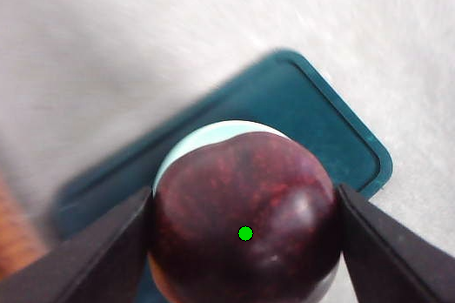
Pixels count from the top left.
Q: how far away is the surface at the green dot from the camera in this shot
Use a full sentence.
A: From the lens, the surface at the green dot is about 9.9 centimetres away.
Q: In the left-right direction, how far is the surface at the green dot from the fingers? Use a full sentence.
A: To be in line with the surface at the green dot, the fingertips should slide 0.1 centimetres to the left.
